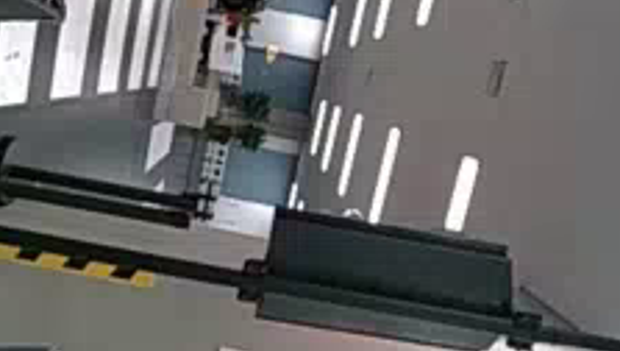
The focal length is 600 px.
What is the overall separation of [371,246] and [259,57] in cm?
919.3

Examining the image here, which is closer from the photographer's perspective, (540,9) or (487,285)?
(487,285)

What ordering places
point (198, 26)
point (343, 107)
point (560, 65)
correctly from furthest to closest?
point (343, 107) → point (198, 26) → point (560, 65)

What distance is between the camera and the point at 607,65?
294.4 centimetres

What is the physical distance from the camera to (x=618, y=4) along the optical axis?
2.946m

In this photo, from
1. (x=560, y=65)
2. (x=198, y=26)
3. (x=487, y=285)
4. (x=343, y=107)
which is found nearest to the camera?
(x=487, y=285)

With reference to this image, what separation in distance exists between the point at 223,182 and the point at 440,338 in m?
9.317

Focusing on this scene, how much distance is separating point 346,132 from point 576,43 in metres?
5.531

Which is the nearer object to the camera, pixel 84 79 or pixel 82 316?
pixel 82 316

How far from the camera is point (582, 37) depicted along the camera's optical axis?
3196 millimetres

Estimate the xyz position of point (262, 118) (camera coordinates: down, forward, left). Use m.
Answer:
(-0.998, 10.563, 0.847)

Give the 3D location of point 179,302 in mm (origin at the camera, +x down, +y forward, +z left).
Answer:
(482, 2258, 500)

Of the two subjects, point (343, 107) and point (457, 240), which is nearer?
point (457, 240)

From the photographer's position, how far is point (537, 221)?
3.280 meters

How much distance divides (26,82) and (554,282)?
2.650 meters

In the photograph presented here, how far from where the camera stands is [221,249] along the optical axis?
2.486 m

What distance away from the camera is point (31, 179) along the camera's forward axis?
2485 millimetres

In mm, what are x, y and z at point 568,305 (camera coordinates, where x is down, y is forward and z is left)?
(604, 2854, -1197)

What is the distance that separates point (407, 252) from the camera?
170.9cm

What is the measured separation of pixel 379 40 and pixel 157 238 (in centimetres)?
624.5

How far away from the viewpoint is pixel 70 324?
223.4cm

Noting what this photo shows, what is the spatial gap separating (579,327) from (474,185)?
1.576 metres

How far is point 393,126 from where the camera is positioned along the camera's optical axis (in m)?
6.646
